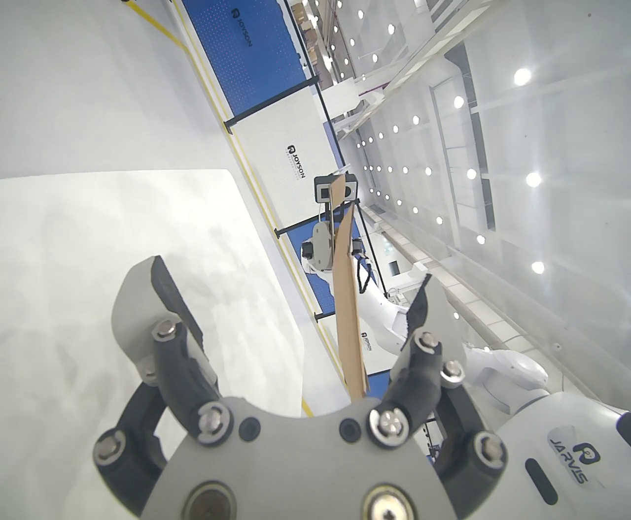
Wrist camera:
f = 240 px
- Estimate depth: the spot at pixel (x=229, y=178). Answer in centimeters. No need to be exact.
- 60 centimeters
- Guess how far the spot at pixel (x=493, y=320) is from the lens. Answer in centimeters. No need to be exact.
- 482 centimeters
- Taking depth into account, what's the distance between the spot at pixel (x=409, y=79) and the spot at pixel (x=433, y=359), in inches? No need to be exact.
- 265 inches
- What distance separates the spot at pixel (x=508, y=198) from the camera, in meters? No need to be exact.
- 4.03 meters
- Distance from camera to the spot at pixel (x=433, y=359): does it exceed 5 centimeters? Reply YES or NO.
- YES
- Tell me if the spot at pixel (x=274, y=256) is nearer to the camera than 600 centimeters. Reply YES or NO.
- YES
